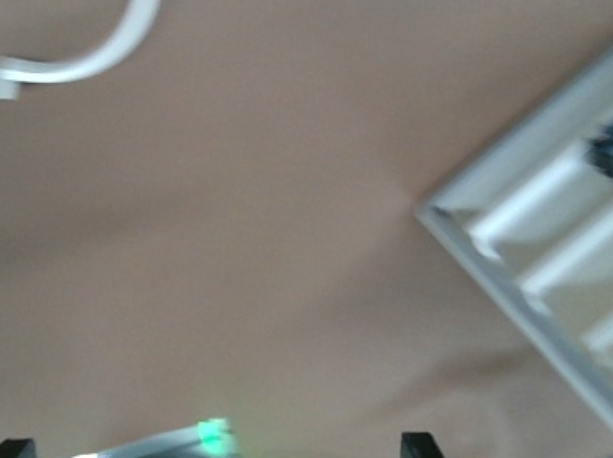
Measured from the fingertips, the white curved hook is 352 mm away.
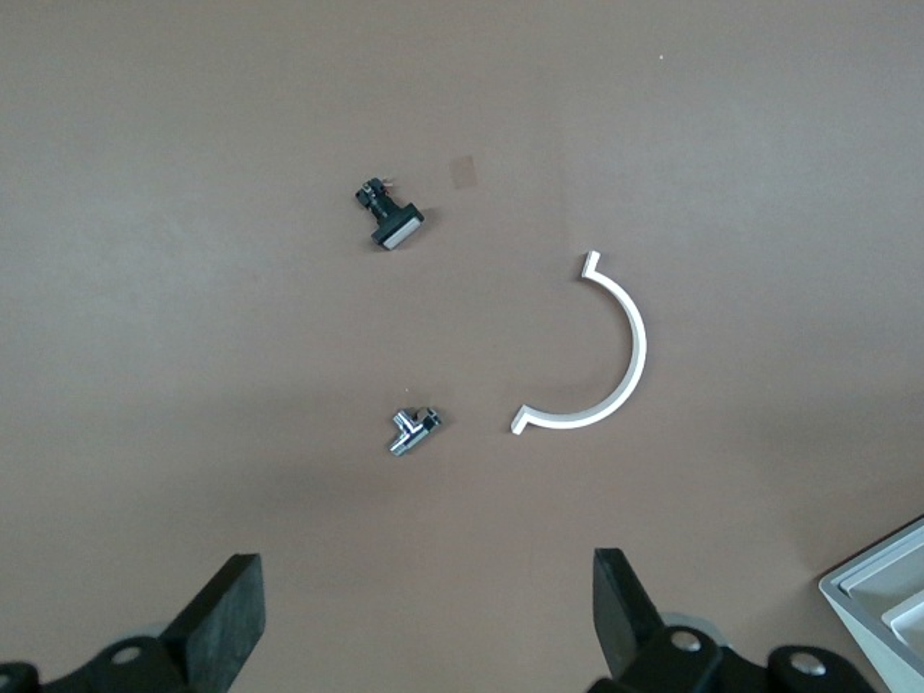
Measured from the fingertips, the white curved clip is 394 mm away.
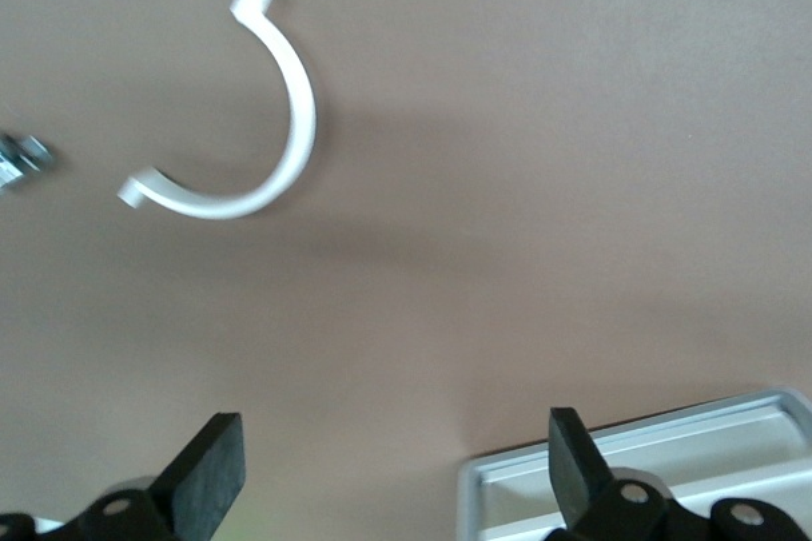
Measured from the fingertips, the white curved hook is 322 mm away.
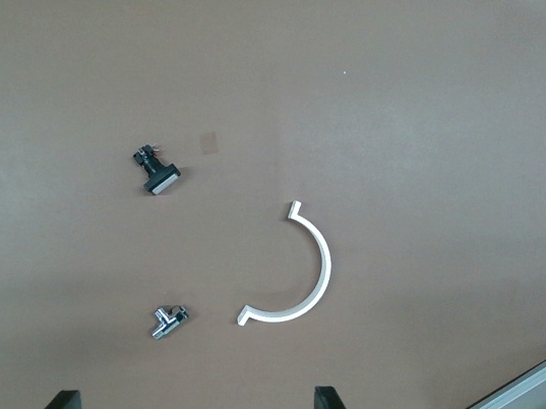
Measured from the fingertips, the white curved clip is 400 mm away.
